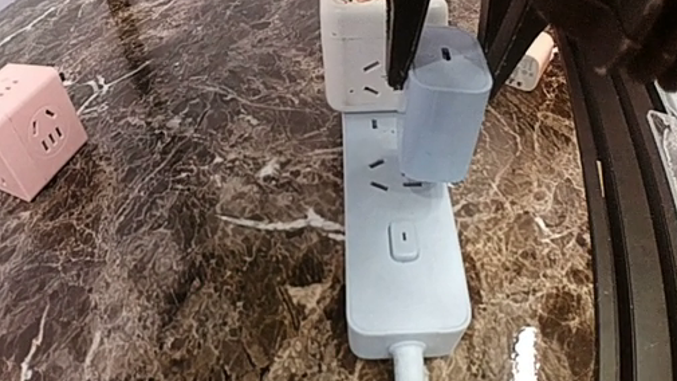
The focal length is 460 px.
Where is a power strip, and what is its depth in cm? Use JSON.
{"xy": [408, 294], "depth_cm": 15.5}
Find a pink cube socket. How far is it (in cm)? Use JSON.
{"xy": [18, 128], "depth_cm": 22.0}
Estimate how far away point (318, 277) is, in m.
0.20
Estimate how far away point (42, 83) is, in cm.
22.9
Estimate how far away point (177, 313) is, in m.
0.19
